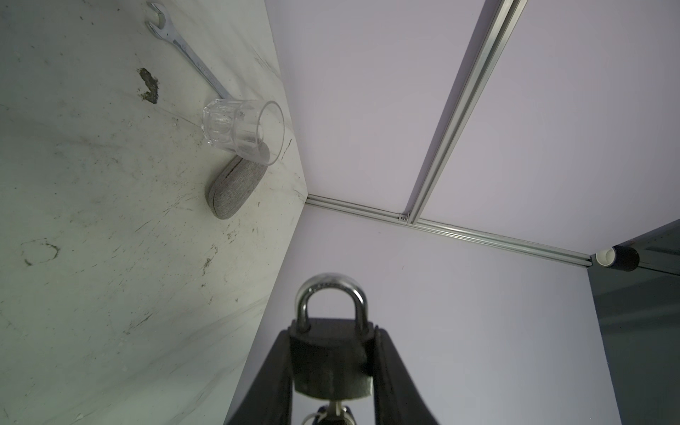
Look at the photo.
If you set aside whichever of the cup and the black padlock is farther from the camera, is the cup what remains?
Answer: no
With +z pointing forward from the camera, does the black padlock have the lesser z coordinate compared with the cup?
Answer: yes
